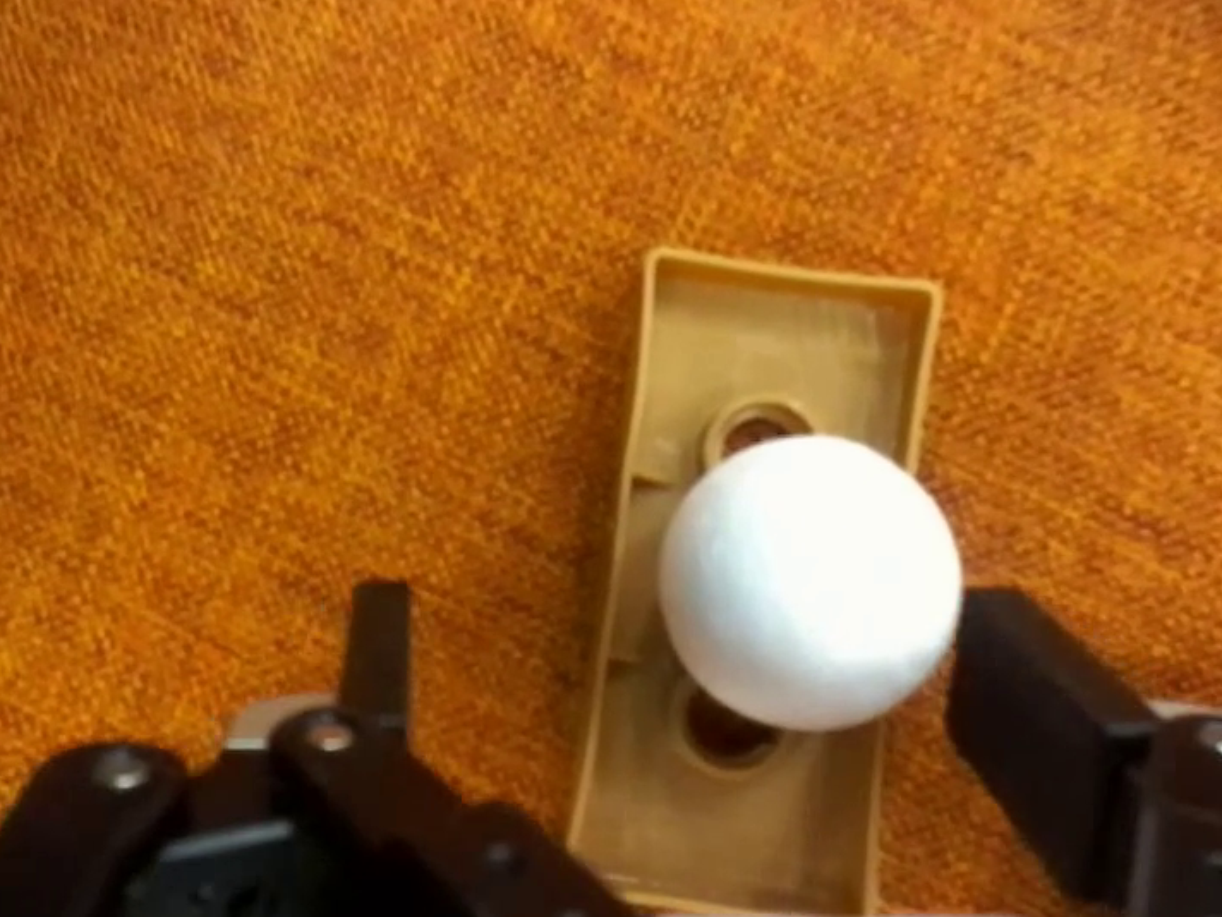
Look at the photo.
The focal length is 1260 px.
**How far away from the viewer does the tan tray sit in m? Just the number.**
0.186

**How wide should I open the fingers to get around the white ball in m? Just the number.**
0.037

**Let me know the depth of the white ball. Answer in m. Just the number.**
0.150

